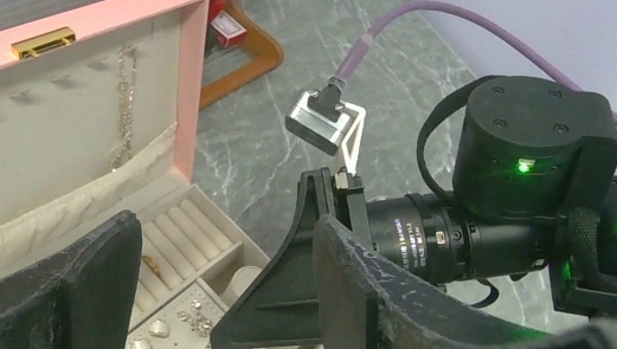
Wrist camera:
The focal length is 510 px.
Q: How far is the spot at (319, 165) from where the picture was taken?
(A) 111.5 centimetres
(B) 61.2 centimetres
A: B
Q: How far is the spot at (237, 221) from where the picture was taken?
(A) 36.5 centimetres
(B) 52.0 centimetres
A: B
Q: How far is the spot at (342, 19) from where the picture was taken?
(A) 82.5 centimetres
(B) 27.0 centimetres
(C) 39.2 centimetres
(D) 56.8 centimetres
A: A
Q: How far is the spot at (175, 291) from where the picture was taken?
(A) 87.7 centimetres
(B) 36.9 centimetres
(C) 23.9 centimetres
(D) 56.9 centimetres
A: B
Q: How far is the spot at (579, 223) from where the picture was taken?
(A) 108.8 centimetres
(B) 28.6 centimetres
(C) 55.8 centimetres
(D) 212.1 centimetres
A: B
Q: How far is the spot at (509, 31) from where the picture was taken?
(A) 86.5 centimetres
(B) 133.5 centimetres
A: A
